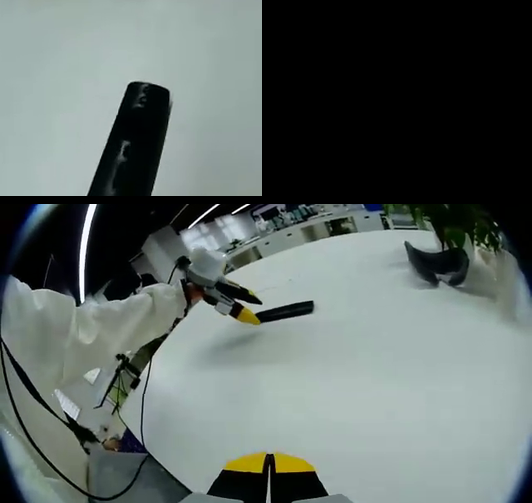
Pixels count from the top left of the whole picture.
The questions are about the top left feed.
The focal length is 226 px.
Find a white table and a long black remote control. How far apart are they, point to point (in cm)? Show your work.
White table: pixel (261, 87), depth ≈ 20.0 cm
Long black remote control: pixel (123, 178), depth ≈ 14.7 cm
Gap across the image ≈ 16.6 cm
Depth gap = 20.0 - 14.7 = 5.3 cm
Straight-line distance = √(gap across the image² + depth gap²) = √(16.6² + 5.3²) = 17.4 cm
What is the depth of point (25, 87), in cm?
21.0
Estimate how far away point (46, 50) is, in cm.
23.9
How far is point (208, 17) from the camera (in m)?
0.268
